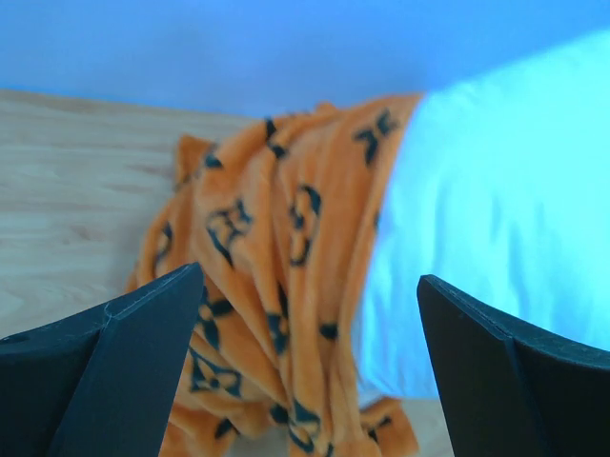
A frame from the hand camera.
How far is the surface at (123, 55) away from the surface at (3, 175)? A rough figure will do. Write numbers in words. Twenty-two centimetres.
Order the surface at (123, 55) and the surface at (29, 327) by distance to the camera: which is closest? The surface at (29, 327).
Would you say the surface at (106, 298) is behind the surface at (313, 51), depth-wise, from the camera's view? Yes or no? No.
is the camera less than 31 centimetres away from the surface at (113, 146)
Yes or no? No.
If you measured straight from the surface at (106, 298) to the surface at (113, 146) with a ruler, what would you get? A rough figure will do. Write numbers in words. Twenty-three centimetres.
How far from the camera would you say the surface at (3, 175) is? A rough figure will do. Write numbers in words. Forty-five centimetres.
